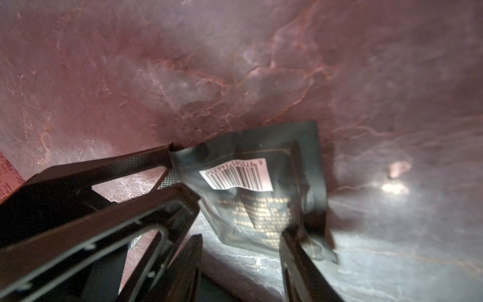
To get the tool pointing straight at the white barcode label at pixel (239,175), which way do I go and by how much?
left by 0 mm, up by 35 mm
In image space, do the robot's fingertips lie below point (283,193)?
yes
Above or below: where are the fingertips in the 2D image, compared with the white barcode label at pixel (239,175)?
below
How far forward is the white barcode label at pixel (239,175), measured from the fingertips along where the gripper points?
approx. 13 mm
